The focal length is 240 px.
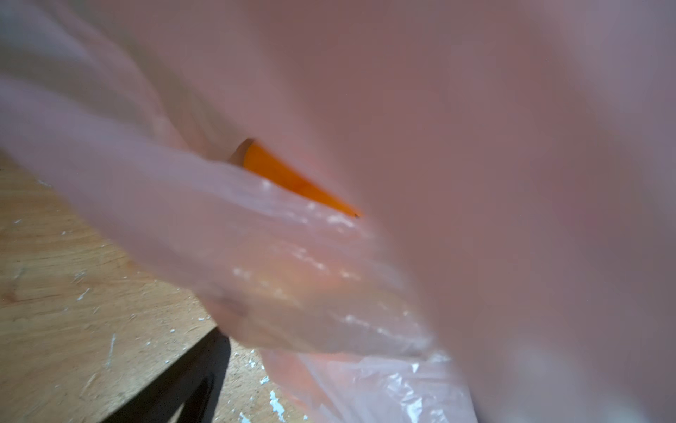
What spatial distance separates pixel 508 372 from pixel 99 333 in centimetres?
25.3

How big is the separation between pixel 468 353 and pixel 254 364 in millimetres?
201

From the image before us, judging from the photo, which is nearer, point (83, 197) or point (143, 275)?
point (83, 197)

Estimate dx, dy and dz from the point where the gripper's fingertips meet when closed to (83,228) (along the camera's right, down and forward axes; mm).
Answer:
(-186, -34, 76)

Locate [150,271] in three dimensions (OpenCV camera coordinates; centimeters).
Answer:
(-15.2, 5.0, 18.7)

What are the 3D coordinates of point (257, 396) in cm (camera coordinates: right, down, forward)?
(-8.4, 17.7, 23.3)

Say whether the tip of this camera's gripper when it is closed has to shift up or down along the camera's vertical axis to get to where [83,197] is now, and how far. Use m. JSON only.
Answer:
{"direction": "up", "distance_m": 0.055}

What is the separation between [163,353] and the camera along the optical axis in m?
0.193

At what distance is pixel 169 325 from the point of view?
19.6 centimetres

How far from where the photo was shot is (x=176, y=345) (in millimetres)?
198

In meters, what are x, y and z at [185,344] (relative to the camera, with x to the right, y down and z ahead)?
(-0.135, 0.112, 0.201)

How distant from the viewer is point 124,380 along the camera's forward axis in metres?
0.180

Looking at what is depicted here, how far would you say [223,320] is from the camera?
0.570ft

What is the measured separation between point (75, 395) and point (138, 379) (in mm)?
33

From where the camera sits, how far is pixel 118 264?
180 millimetres

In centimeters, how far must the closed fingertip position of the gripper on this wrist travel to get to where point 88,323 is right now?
20.0

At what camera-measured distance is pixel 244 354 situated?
22.7 centimetres

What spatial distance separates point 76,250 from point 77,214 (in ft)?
0.078

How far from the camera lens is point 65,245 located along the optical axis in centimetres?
16.5

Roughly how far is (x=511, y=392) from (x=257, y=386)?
0.241 m

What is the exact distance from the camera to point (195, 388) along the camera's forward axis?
0.078m

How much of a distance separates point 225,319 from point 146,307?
0.236 feet
